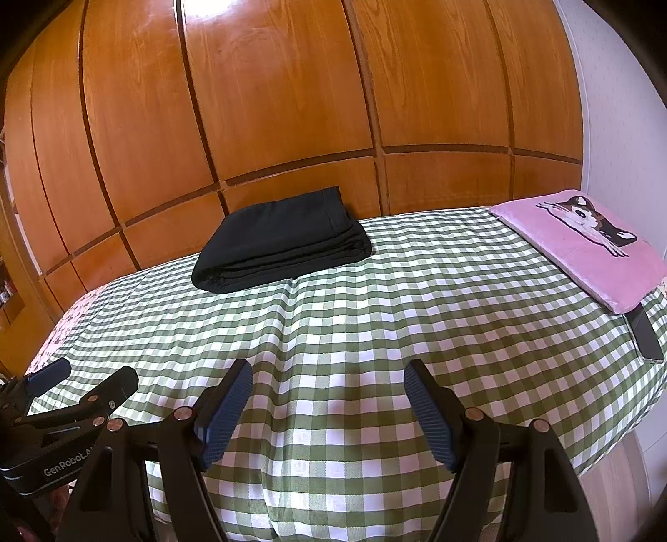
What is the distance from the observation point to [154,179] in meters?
0.512

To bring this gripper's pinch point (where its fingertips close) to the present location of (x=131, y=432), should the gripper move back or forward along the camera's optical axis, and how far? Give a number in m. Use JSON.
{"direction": "back", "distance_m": 0.064}

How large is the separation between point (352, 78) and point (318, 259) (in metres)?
0.407

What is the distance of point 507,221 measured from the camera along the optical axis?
42.9 centimetres

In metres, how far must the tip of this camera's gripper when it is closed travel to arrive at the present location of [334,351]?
0.151

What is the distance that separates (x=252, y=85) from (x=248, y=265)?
407 mm

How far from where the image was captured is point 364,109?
0.455 m

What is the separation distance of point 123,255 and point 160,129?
0.410m

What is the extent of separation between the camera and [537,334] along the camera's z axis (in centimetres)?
22.8

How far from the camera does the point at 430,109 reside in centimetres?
44.5

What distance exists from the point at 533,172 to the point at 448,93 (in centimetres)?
33.9

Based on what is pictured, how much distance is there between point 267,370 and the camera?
265mm

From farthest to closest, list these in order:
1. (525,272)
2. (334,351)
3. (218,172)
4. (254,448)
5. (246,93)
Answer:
(218,172)
(246,93)
(525,272)
(334,351)
(254,448)

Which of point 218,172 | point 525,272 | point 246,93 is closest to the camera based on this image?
point 525,272

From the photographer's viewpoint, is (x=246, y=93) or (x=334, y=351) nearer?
(x=334, y=351)

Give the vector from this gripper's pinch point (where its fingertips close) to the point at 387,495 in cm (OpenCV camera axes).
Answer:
(4.3, 11.7, 1.6)

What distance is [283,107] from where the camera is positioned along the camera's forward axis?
17.78 inches

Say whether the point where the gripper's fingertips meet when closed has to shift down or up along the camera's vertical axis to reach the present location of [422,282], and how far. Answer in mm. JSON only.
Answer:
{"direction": "up", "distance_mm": 46}

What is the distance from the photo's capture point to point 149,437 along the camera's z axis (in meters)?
0.065

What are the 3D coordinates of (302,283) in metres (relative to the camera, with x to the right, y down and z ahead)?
(-0.040, -0.010, 0.397)

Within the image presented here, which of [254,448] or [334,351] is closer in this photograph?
[254,448]

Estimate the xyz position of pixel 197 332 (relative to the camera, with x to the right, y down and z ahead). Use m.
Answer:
(-0.192, 0.064, 0.343)

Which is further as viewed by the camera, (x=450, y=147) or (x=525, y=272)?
(x=450, y=147)

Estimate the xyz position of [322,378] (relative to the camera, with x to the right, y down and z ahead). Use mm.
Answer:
(-6, 89, 248)

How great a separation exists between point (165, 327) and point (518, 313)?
0.526 meters

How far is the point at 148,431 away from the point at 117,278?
2.898 ft

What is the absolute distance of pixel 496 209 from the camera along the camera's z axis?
46.0 cm
